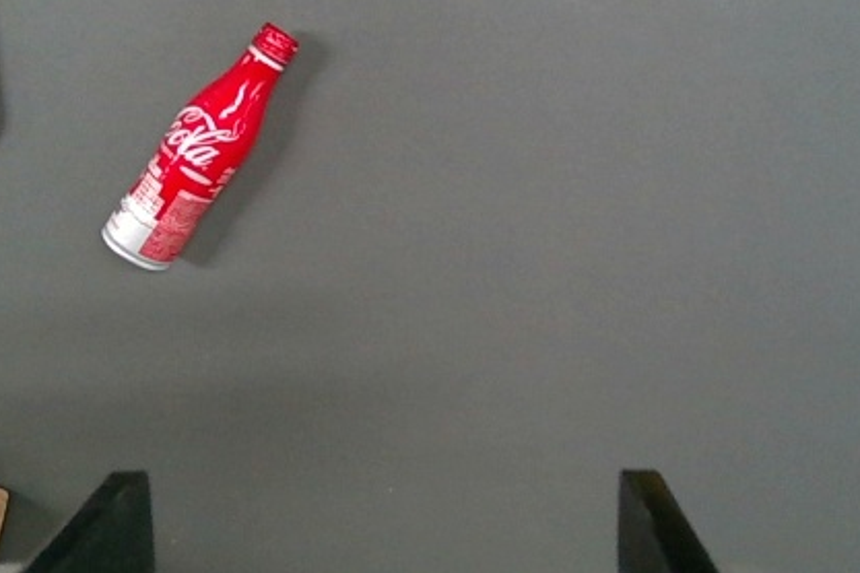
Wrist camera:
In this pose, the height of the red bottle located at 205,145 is 5.7 cm.
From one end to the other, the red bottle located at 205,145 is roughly 18.6 cm.
